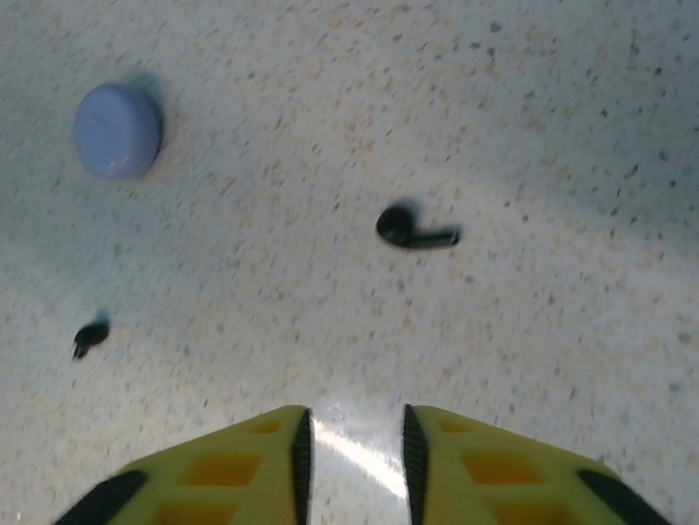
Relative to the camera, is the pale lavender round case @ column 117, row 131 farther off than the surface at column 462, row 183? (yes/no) yes
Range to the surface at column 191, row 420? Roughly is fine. 23 cm
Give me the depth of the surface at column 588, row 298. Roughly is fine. 15 cm
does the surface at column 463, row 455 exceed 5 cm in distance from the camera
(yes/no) yes
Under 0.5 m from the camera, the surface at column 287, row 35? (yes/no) yes
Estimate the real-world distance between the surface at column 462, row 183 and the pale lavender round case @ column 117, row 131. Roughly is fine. 17 cm
